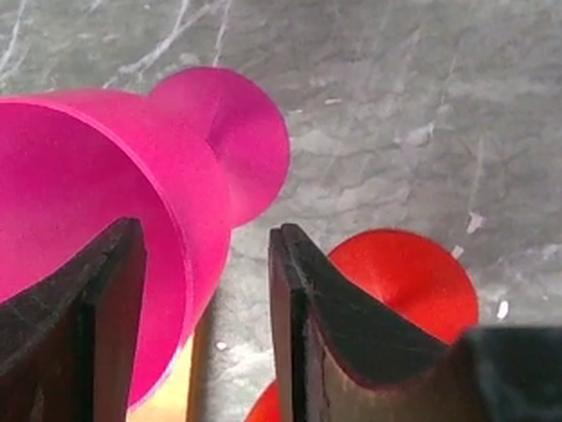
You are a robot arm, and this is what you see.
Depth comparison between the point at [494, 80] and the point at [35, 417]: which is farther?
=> The point at [494, 80]
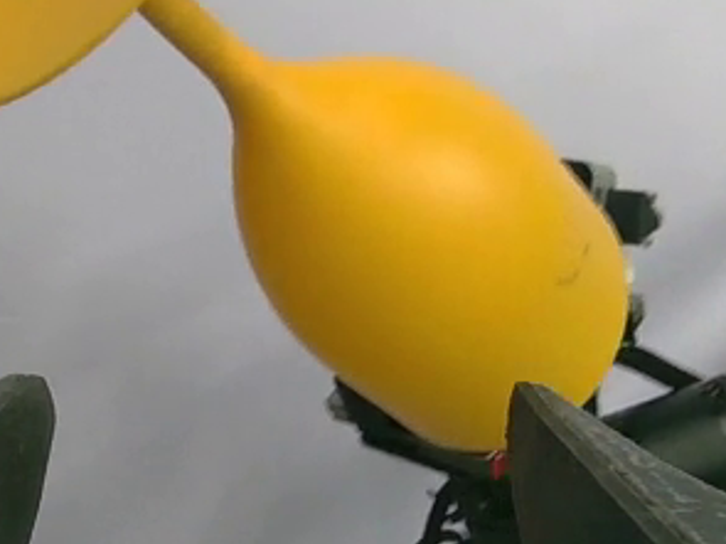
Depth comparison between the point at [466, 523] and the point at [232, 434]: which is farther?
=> The point at [232, 434]
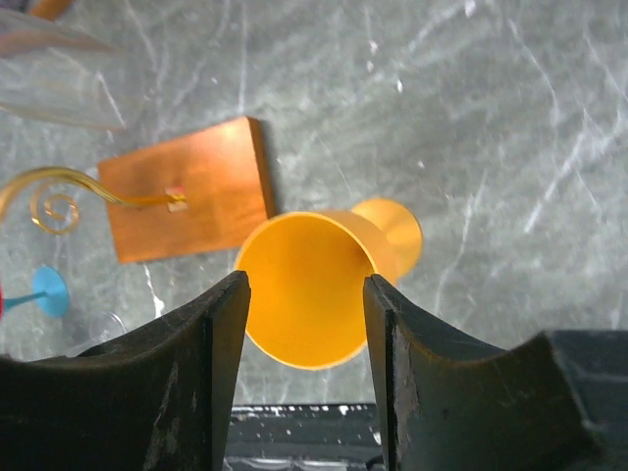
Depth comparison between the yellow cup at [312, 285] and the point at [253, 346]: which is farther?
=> The point at [253, 346]
